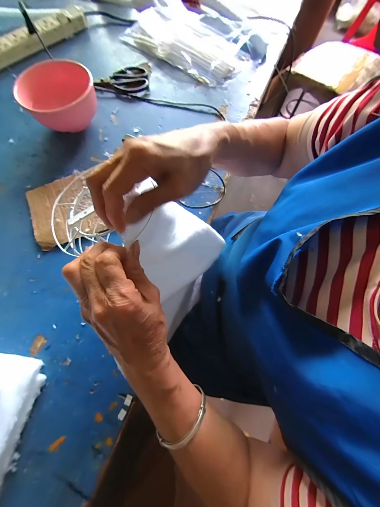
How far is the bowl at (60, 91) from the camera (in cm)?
41.5
